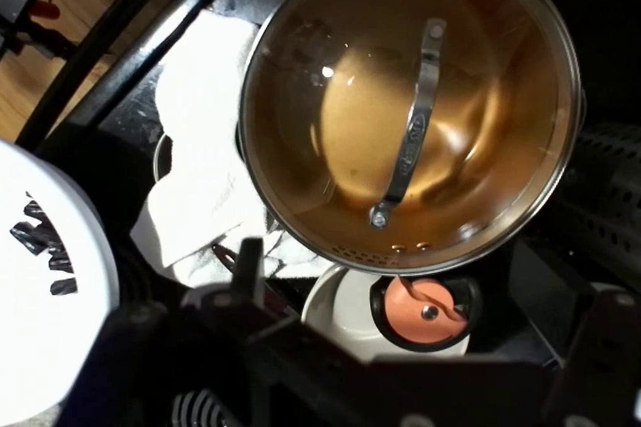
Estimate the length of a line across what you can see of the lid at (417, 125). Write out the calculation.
True size ~ 22.0 cm
Endpoints: (242, 125), (576, 125)
Size in the image = 576 - 242 = 334 px
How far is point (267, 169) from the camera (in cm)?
34.9
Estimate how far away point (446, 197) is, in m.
0.414
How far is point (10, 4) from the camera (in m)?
0.483
